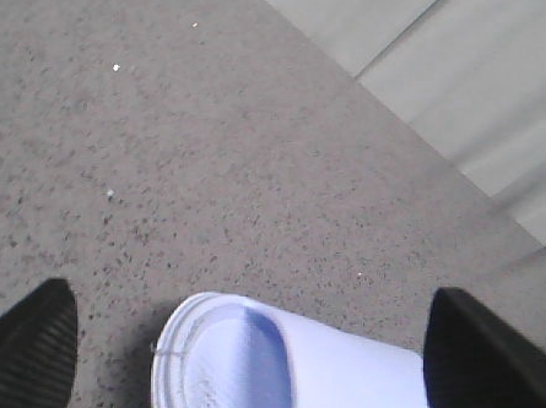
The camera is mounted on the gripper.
Prompt: Work out how much the end effector should move sideways and vertically to point at the slipper at pixel (x=270, y=401). Roughly is fine. Write numbers in words.
Response: one centimetre right and ten centimetres down

Prompt: Given the gripper's current pointing direction, how far ahead of the fingertips is the slipper at pixel (x=270, y=401)? Roughly is fine. Write numbers in words.
Response: nine centimetres

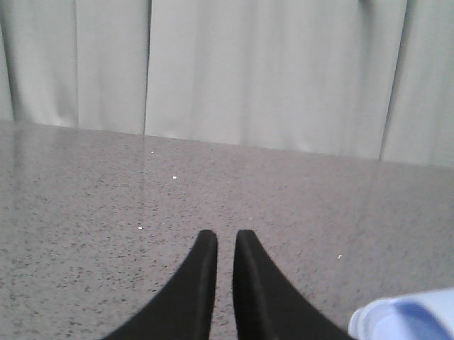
Prompt: Work out how much the end effector should move sideways and vertically to point at the slipper at pixel (x=404, y=323). Roughly is fine. Write numbers in words.
Response: twelve centimetres right and eleven centimetres down

Prompt: Given the gripper's current pointing direction, how far ahead of the fingertips is the slipper at pixel (x=404, y=323)? Roughly is fine. Write numbers in words.
Response: eight centimetres

